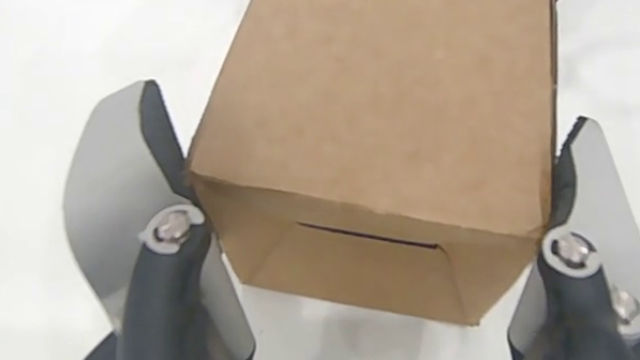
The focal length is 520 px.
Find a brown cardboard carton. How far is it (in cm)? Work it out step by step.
Position in the image: (372, 151)
Edges: (208, 103), (550, 167)
Size in pixels = sqrt((550 - 208)^2 + (167 - 103)^2) = 348 px
Actual size ≈ 7.8 cm
Depth = focal length * actual size / size in pixels = 520 * 7.8 / 348 = 11.7 cm
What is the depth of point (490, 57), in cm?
12.8
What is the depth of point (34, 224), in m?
0.18
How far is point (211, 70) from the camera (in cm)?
22.2
